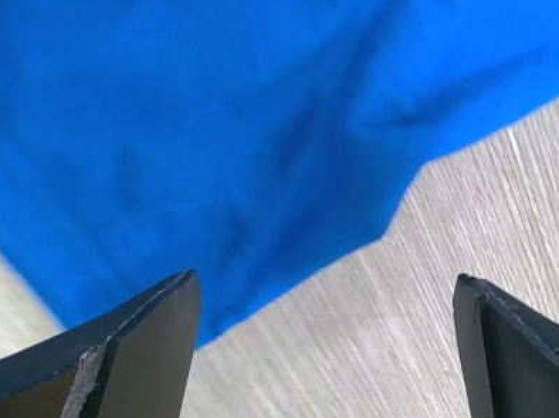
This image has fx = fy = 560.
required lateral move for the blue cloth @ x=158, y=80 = Left
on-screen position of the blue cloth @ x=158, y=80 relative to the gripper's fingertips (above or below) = Above
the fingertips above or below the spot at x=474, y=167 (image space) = Below
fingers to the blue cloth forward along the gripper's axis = 62 mm
